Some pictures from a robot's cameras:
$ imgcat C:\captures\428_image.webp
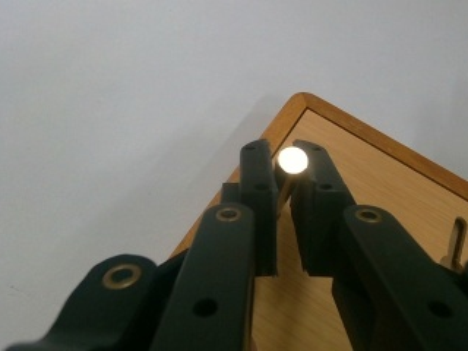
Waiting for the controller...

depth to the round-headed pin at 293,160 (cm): 9.4
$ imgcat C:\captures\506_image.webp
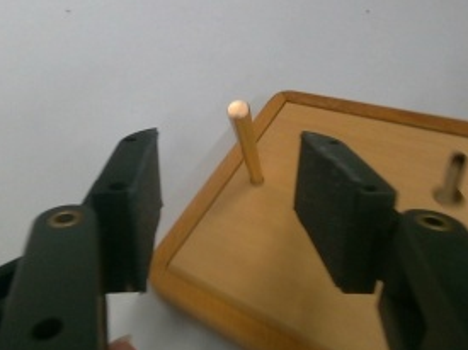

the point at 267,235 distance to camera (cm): 15.6
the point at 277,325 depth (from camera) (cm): 13.4
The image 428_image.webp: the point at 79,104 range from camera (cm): 13.6
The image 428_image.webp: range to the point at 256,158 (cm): 9.4
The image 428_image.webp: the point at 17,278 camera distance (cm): 10.8
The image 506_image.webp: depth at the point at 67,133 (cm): 17.6
